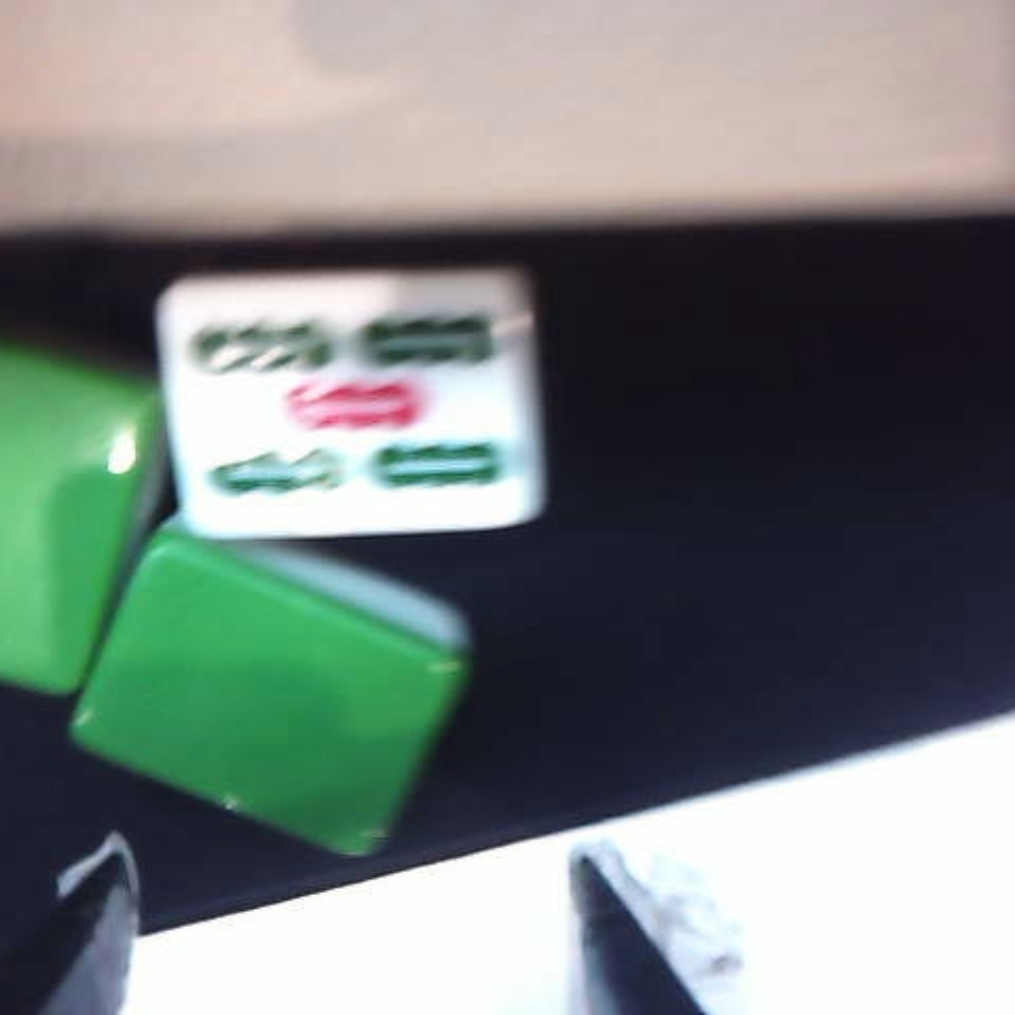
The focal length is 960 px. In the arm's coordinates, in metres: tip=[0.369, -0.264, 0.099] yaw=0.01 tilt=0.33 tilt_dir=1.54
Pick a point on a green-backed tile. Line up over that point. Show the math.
Green-backed tile: pixel (7, 474)
Going straight down, the gripper lands at: (367, 752)
Offset right in the picture ≈ -0.045 m
Offset up in the picture ≈ 0.036 m
Picture right, in the arm's axes = (cos(yaw), sin(yaw)) = (cos(0.01), sin(0.01)) = (1.000, 0.010)
Picture up, in the arm's axes = (-sin(yaw), cos(yaw)) = (-0.010, 1.000)
Move = offset right · picture right + offset up · picture up = -0.045 · (1.000, 0.010) + 0.036 · (-0.010, 1.000) = (-0.045, 0.036) m
Target = tip + move = (0.369, -0.264) + (-0.045, 0.036) = (0.324, -0.228) m
Distance to move = √((-0.045)² + 0.036²) = 0.058 m
Lined up before the move (within 0.02 m)? 0.058 ≥ 0.02, so no
